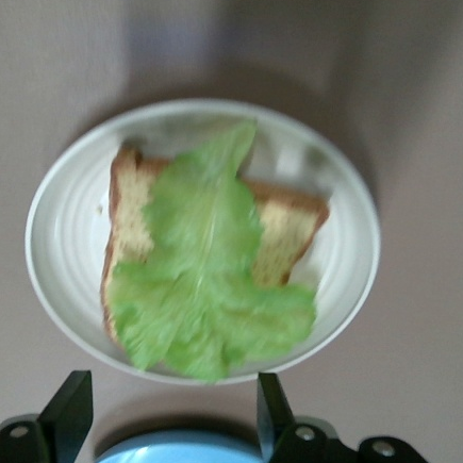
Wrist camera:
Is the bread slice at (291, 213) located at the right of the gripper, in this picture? Yep
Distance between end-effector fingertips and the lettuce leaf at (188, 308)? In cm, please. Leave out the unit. 7.0
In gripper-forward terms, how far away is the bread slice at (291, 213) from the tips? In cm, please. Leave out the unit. 6.2
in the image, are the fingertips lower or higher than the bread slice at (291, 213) Lower
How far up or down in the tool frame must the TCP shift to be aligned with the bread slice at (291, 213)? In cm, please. up by 6.8
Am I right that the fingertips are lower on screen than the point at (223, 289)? Yep
